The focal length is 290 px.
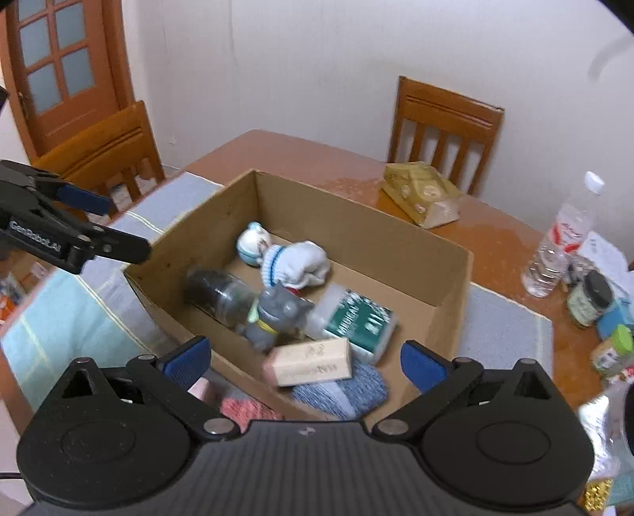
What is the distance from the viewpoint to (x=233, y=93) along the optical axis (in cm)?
122.7

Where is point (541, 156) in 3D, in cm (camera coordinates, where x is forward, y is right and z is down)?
(74.7, 84.8, -41.9)

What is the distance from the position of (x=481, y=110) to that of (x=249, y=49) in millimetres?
989

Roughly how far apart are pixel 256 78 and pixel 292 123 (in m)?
0.280

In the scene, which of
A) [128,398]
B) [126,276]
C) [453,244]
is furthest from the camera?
[453,244]

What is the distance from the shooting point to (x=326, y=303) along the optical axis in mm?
308

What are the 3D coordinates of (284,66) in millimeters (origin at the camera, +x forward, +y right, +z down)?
(1020, -93, -865)

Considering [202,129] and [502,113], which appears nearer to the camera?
[502,113]

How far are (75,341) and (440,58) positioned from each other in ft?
3.933

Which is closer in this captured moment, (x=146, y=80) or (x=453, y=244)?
(x=453, y=244)

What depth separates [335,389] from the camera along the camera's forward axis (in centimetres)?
24.9

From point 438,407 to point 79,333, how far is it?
418 mm

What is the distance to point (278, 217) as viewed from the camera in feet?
1.316

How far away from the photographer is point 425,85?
792 mm

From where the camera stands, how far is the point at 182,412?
60 mm

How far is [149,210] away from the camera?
18.57 inches

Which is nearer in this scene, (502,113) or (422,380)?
(422,380)

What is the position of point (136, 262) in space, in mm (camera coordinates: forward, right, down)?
(173, -113, -7)

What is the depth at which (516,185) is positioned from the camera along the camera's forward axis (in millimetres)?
878

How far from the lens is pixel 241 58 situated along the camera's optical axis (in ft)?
3.498

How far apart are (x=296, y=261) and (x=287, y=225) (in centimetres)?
8.4

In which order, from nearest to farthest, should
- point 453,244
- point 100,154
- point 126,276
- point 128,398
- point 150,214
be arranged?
point 128,398 → point 126,276 → point 453,244 → point 150,214 → point 100,154

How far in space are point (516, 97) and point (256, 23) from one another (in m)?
1.057
